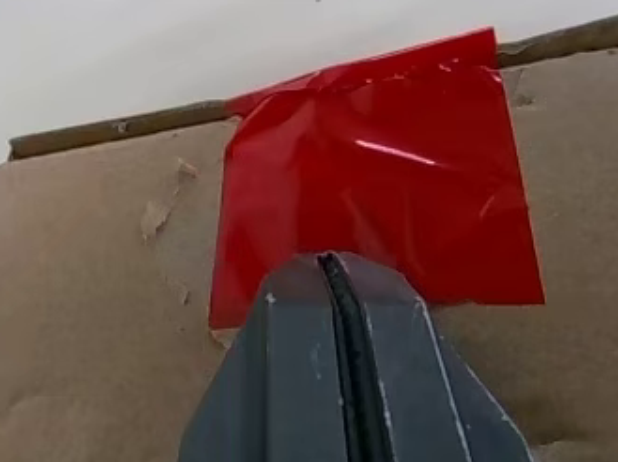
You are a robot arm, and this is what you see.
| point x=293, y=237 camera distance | 11.2 cm |
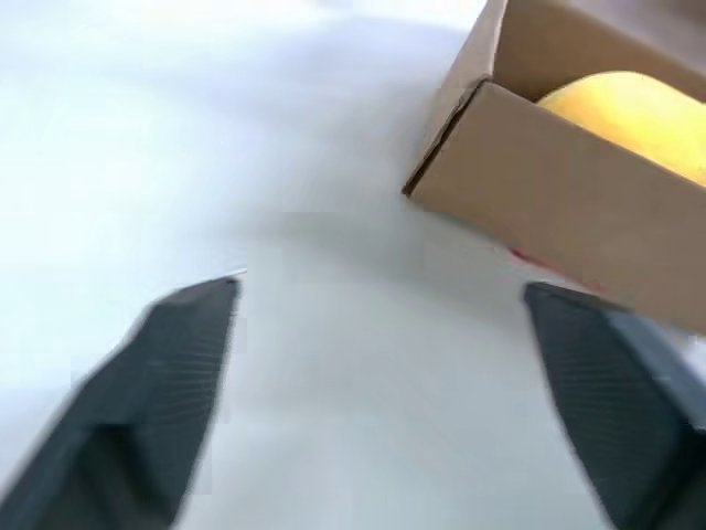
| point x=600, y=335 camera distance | 7.2 cm |
